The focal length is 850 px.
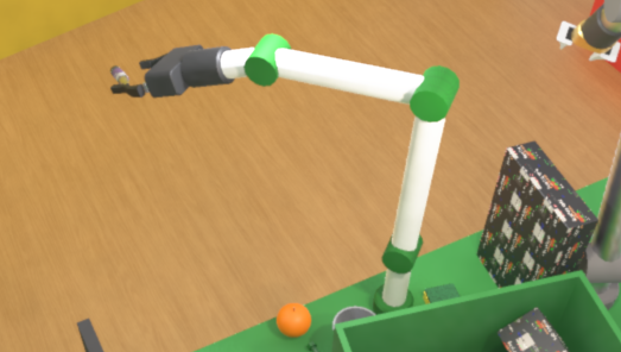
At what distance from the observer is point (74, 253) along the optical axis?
2657 mm

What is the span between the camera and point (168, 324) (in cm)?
248.4

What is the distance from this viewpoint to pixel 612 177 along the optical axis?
140.5 centimetres

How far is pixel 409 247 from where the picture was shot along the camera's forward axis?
138.1 cm

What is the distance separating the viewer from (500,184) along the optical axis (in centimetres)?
147.9

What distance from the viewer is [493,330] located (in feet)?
4.486

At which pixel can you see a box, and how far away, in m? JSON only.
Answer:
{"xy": [533, 220], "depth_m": 1.401}

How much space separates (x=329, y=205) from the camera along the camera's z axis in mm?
2841

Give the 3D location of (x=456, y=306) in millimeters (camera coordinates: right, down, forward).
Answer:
(220, 196, 1284)

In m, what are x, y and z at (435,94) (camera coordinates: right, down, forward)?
(0.164, -0.107, 1.138)

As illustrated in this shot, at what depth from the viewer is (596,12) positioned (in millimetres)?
1499
